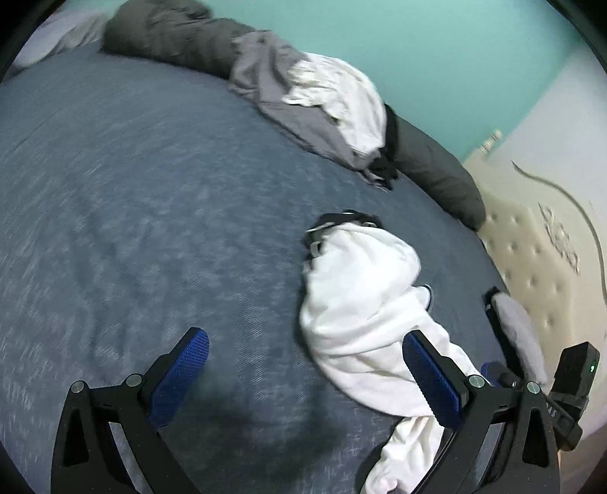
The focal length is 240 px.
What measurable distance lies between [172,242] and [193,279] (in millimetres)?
41

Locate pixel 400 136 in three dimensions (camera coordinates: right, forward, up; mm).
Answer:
(348, 738, 403)

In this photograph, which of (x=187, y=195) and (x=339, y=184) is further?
(x=339, y=184)

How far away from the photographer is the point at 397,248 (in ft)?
0.763

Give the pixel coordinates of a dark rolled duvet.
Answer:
(170,40)

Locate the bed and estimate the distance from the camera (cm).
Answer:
[131,190], 18.8 cm

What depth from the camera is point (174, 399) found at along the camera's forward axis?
6.7 cm

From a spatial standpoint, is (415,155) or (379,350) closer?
(379,350)

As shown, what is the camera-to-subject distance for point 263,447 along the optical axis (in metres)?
0.128

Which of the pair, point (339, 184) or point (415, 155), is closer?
point (339, 184)

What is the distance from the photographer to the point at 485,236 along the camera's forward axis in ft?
3.098

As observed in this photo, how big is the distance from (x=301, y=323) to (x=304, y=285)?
0.050 metres

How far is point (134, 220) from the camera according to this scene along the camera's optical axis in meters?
0.173

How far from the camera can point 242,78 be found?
1.614 feet

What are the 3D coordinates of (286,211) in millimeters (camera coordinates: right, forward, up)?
(-21, 304, 46)

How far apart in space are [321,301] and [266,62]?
0.624m

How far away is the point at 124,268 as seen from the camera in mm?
145

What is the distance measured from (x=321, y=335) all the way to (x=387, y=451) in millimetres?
147

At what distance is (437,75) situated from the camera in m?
0.801
